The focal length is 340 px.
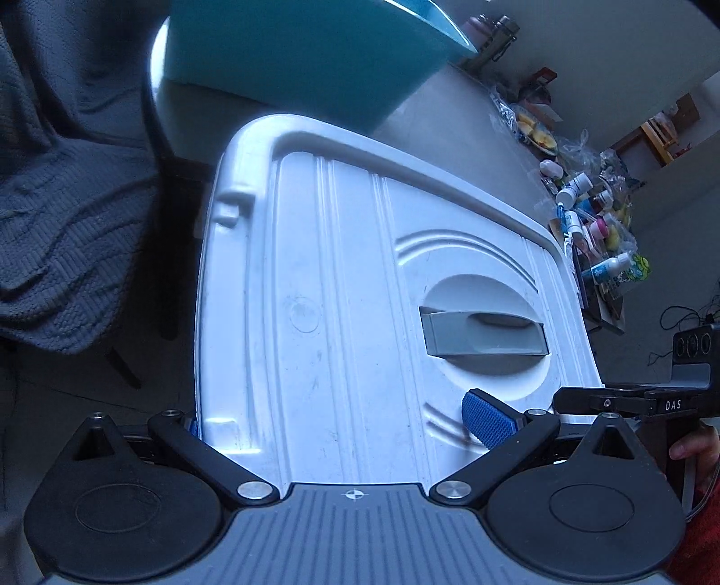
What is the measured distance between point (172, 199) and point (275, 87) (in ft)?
0.630

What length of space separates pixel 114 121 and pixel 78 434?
0.665m

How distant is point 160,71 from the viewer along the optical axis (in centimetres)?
25.8

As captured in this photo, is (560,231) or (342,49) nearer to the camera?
(342,49)

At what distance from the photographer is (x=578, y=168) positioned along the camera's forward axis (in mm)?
791

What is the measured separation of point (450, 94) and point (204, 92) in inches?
20.97

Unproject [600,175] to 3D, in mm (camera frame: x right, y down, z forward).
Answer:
(777, -433, 795)

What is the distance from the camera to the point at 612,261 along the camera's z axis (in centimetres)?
60.7

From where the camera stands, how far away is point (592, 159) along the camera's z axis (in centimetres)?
79.4

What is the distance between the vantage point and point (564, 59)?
0.734 m

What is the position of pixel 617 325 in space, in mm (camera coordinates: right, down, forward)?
(680, 36, 684)

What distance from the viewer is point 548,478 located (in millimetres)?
58

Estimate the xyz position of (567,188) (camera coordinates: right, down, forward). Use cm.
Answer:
(52.8, -30.7, 68.0)

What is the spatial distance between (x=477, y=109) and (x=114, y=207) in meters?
0.764

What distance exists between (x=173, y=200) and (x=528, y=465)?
1.480 ft

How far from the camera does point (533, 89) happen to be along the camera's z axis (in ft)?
2.777

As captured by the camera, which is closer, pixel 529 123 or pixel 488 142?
pixel 488 142

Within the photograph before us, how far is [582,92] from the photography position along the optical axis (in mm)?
836

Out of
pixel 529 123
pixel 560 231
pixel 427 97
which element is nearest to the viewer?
pixel 427 97

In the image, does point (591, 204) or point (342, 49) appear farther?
point (591, 204)

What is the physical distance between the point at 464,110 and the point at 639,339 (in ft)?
6.103

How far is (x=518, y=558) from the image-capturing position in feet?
0.129

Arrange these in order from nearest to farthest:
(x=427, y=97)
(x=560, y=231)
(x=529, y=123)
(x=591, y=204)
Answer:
(x=427, y=97) < (x=560, y=231) < (x=591, y=204) < (x=529, y=123)
